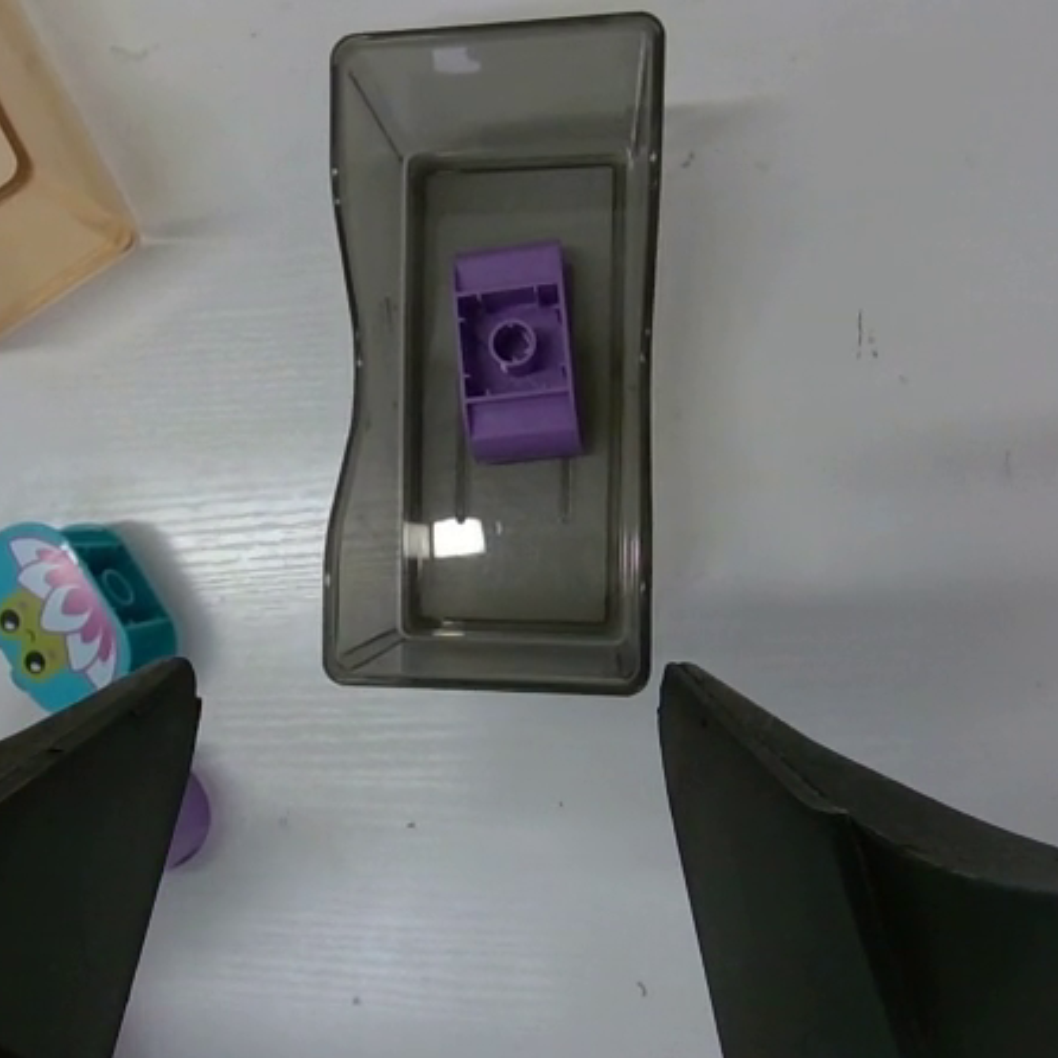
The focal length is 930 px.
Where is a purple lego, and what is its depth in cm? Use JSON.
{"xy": [511, 290], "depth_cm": 25.9}
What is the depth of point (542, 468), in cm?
28.4
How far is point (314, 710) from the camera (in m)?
0.30
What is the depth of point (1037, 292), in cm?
26.1
